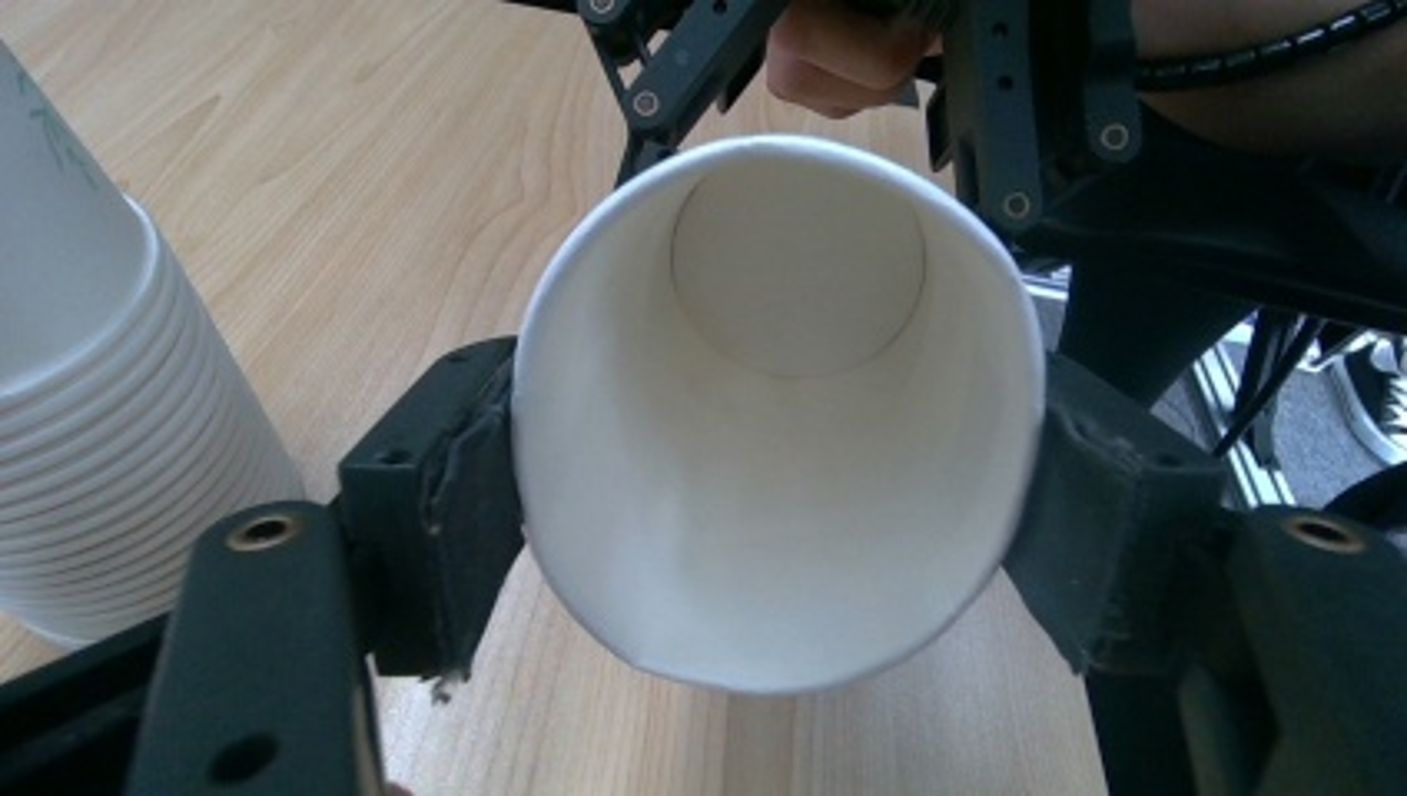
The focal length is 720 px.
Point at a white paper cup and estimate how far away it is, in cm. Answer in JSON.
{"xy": [778, 383], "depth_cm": 12.9}
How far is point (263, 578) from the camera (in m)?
0.06
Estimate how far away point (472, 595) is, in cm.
8.0
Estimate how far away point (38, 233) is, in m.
0.12
